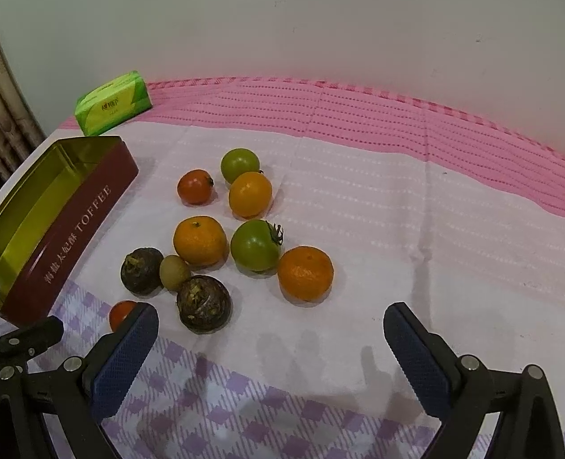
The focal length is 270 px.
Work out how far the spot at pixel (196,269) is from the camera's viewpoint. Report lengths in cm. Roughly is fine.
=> Around 21 cm.
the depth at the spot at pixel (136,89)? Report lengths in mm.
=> Maybe 361 mm.
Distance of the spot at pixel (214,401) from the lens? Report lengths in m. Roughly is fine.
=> 0.15 m from the camera.
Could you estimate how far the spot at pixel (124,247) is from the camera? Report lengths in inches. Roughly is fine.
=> I'd say 9 in.
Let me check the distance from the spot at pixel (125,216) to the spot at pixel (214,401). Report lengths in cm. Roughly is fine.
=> 20 cm or so.
